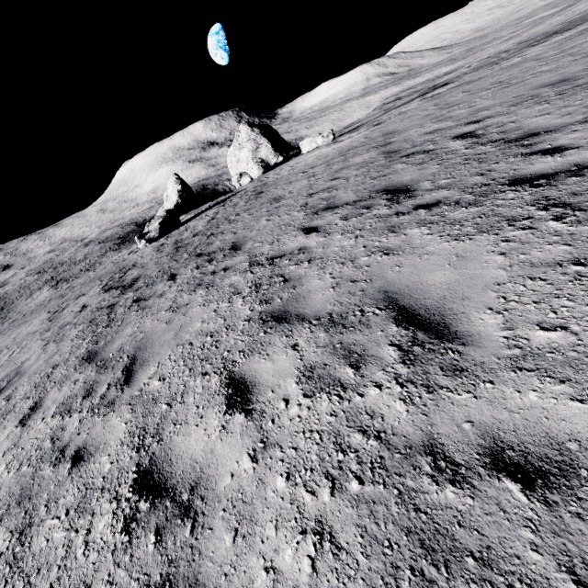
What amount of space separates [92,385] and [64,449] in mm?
1196

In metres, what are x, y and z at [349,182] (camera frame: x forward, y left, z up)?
(8.28, -1.57, 3.14)

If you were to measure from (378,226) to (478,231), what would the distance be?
1.64 metres

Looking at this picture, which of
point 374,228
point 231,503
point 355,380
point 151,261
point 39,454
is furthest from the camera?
point 151,261

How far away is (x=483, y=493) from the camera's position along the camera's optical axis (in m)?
1.60

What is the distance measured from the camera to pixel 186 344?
14.3ft

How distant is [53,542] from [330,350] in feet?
9.58

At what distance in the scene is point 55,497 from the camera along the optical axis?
116 inches

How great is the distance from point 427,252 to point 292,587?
343 cm

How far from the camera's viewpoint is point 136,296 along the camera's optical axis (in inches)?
311

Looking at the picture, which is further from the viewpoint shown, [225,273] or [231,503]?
[225,273]

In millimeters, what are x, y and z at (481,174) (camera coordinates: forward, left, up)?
(4973, -3178, 2028)

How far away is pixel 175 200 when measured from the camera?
35.2 m

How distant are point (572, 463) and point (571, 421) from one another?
0.83ft

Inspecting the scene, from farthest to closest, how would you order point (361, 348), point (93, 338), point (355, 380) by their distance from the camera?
point (93, 338) > point (361, 348) > point (355, 380)

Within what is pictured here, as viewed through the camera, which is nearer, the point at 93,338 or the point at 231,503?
the point at 231,503

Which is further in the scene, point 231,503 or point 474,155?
point 474,155

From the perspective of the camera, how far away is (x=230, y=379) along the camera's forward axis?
10.7 feet

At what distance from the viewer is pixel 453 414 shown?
1.99m

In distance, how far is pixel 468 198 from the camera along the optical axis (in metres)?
4.44

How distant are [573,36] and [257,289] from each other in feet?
57.7

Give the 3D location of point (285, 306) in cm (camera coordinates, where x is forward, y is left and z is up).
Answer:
(404, 12, -17)

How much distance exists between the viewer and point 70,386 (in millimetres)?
4883
